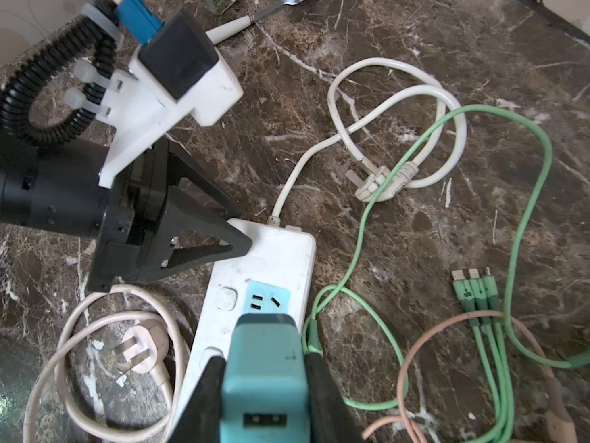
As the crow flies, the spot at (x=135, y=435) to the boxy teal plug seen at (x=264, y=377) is 205mm.
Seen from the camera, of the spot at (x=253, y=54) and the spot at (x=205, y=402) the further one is the spot at (x=253, y=54).
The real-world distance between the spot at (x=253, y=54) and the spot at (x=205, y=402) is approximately 327mm.
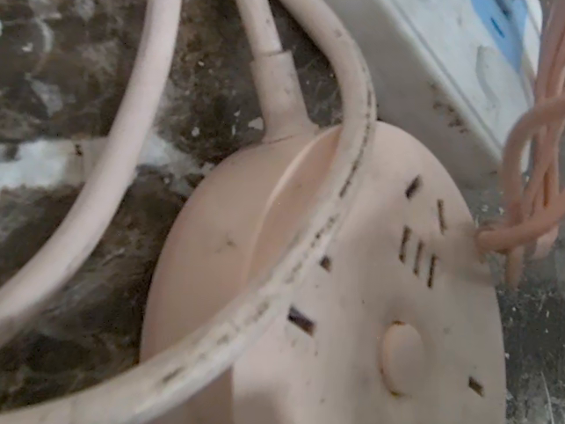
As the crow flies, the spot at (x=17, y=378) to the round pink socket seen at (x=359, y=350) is 65mm.
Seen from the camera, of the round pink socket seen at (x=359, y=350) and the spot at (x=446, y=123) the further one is the spot at (x=446, y=123).
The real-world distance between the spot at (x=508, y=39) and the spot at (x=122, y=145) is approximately 142mm.
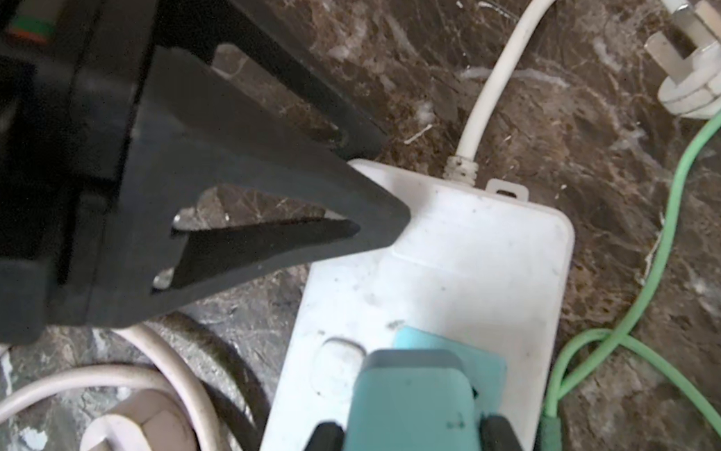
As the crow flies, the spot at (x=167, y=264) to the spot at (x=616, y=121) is 152mm.
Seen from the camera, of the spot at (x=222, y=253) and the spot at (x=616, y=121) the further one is the spot at (x=616, y=121).
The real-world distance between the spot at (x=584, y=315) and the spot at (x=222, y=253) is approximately 120mm.
